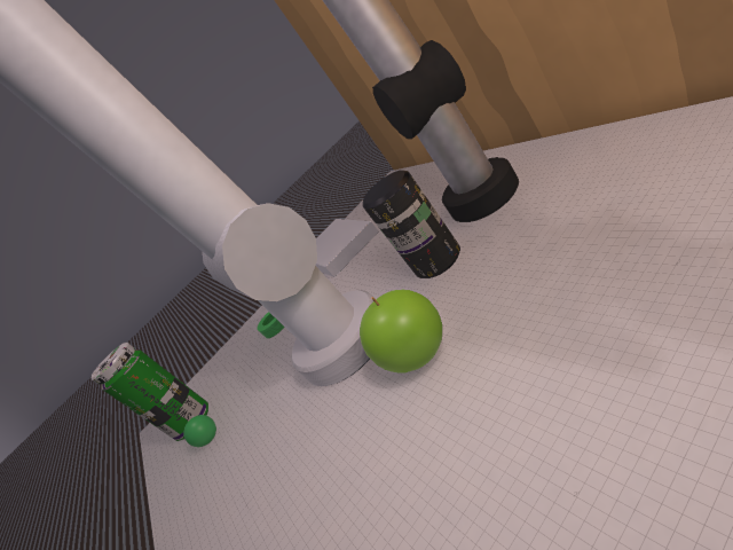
Based on this photo, what's the distance between the ball @ 199,431 and the can @ 411,225, in meters? I'd say 0.371 m.
What depth would a depth sensor at the camera report for the jar @ 149,390, in meters? Maybe 0.577 m.
Calculate the distance from the jar @ 149,390 to point 575,528. I need it in meters. roughly 0.527 m
